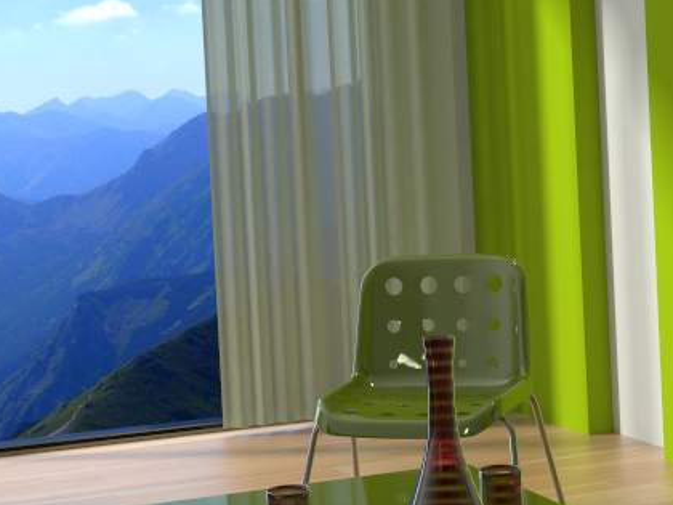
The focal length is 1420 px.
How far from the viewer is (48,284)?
11426 mm

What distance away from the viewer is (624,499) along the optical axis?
163 inches

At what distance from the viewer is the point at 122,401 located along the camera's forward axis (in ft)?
38.0

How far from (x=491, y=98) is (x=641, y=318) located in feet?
4.01

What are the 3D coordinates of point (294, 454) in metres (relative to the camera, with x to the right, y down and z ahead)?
(-0.15, 0.71, 5.04)

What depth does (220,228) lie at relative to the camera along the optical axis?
5.43 m

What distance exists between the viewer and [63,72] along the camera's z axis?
11361mm

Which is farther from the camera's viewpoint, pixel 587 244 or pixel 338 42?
pixel 338 42

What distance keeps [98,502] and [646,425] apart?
1872mm

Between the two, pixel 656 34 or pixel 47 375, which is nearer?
pixel 656 34

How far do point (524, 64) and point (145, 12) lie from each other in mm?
6573

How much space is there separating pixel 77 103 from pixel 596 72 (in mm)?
7046

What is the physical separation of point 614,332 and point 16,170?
725 cm

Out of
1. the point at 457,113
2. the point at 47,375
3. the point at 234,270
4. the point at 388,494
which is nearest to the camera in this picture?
the point at 388,494

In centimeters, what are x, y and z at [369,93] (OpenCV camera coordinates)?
(13, -62, 556)

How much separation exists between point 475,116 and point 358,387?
237 centimetres

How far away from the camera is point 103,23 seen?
37.3 feet

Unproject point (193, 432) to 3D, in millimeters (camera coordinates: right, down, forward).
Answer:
(-551, 690, 5520)

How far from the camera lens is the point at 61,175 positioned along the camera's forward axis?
37.4ft

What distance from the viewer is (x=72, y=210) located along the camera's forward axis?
1143 cm

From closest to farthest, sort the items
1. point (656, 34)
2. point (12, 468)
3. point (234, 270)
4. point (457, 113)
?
point (656, 34) → point (12, 468) → point (234, 270) → point (457, 113)

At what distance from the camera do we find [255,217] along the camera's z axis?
5.42 meters

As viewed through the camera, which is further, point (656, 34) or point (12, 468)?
point (12, 468)
